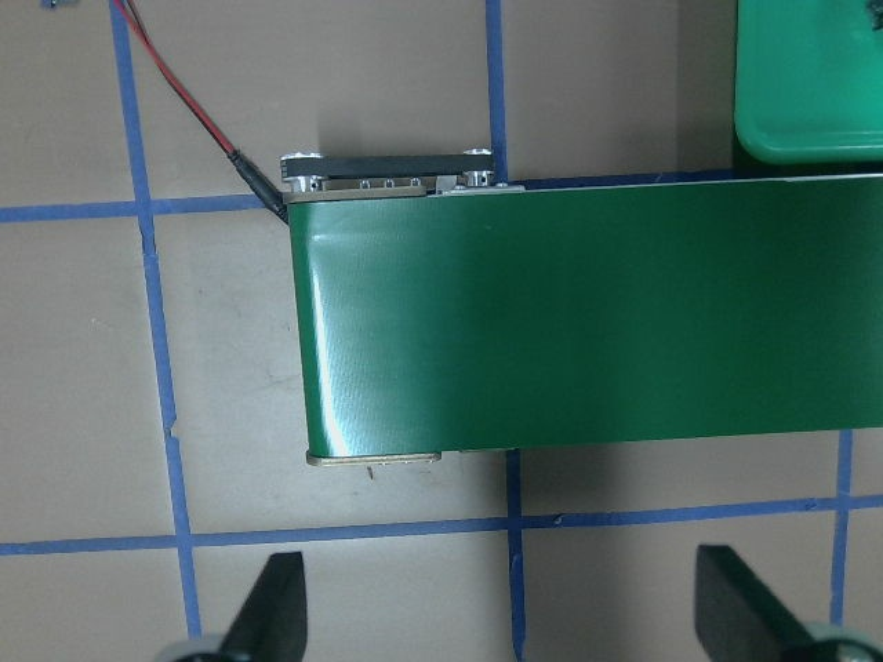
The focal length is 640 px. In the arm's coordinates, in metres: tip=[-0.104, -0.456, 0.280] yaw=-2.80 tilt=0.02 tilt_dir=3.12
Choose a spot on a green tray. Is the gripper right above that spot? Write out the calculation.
Green tray: at (810, 54)
Going straight down, the gripper lands at: (462, 388)
Gap right in the picture ~ 0.231 m
Gap up in the picture ~ 0.201 m
Picture right, in the arm's axes = (cos(yaw), sin(yaw)) = (cos(-2.80), sin(-2.80)) = (-0.942, -0.335)
Picture up, in the arm's axes = (-sin(yaw), cos(yaw)) = (0.335, -0.942)
Move = gap right * picture right + gap up * picture up = 0.231 * (-0.942, -0.335) + 0.201 * (0.335, -0.942) = (-0.150, -0.267) m
Goal = tip + move = (-0.104, -0.456) + (-0.150, -0.267) = (-0.254, -0.723) m
Distance to move = sqrt((-0.150)**2 + (-0.267)**2) = 0.306 m
Lined up (within 0.02 m)? 0.306 >= 0.02, so no
